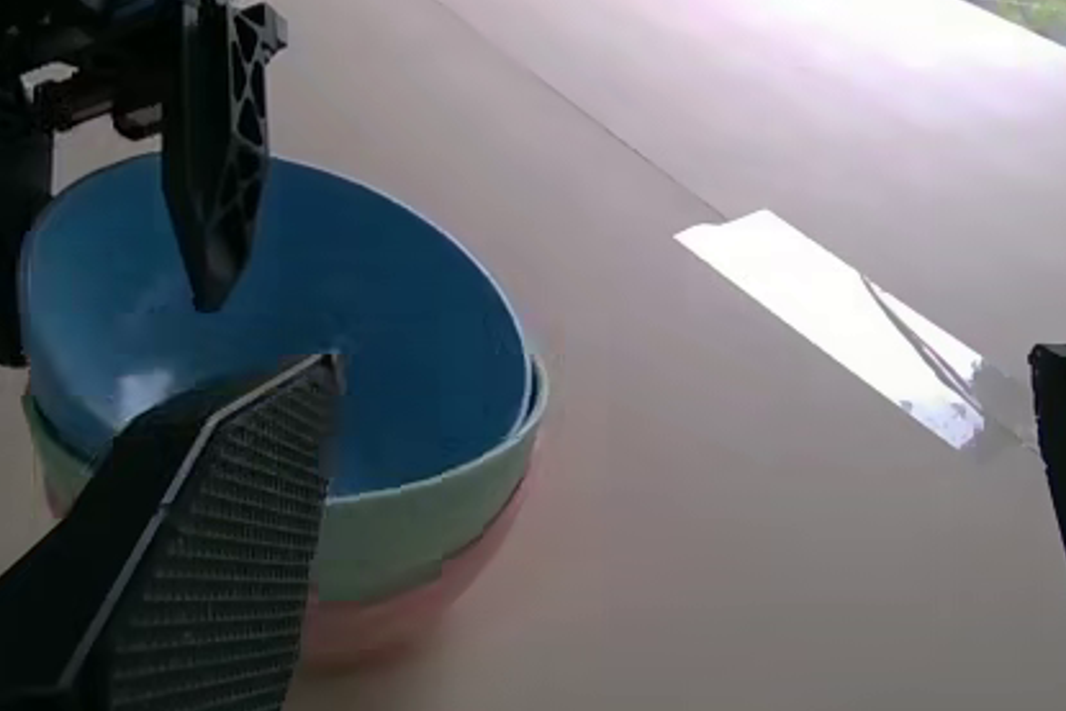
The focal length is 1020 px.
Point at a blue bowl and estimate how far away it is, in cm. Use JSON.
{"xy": [353, 273], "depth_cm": 29.2}
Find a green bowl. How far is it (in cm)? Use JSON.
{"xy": [386, 540], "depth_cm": 21.8}
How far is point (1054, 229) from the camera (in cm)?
50.7
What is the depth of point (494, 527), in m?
0.247
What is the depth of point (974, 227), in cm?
50.1
